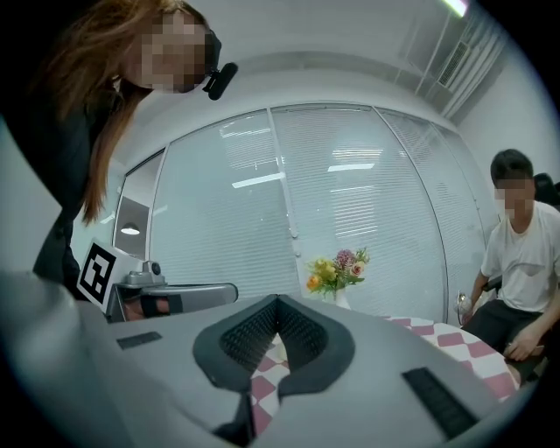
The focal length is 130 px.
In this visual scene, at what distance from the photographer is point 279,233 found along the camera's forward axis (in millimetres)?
710

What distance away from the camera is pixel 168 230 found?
771 millimetres

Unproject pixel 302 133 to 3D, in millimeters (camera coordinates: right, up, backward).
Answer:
(175, 712, -873)

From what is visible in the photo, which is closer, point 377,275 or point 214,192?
point 377,275

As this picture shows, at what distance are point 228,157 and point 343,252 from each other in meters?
0.942

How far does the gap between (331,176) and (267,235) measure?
539mm

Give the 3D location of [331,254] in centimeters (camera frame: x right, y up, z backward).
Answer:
(27.3, -14.2, -66.1)

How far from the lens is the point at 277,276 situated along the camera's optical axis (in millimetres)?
661

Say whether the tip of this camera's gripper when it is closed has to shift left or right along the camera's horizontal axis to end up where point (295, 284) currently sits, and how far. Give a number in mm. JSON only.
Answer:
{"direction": "right", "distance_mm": 90}

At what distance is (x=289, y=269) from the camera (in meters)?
0.665

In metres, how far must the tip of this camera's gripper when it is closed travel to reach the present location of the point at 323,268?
0.414

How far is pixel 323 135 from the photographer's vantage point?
2.818 ft

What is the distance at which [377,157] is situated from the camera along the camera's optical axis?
780 mm

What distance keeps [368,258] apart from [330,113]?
1250 mm

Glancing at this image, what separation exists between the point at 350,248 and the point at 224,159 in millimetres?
1006

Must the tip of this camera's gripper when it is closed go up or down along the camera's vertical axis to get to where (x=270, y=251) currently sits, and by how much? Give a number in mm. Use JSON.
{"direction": "down", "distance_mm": 76}

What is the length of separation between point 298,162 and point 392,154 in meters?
0.785

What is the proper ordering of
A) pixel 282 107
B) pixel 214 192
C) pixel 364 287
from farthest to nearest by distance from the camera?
pixel 282 107
pixel 214 192
pixel 364 287

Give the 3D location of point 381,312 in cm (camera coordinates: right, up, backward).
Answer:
(57.4, -48.3, -55.7)

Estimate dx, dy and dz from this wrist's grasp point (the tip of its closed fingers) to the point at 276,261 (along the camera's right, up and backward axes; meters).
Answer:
(-0.009, -0.125, -0.573)

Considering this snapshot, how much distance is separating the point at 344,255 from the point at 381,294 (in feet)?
1.487

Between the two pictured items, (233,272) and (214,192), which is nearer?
(233,272)

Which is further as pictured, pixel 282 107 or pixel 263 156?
pixel 282 107

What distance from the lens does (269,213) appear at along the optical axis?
73.8cm

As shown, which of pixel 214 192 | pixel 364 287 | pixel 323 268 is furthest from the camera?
pixel 214 192

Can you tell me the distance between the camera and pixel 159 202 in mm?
834

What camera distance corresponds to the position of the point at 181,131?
0.981m
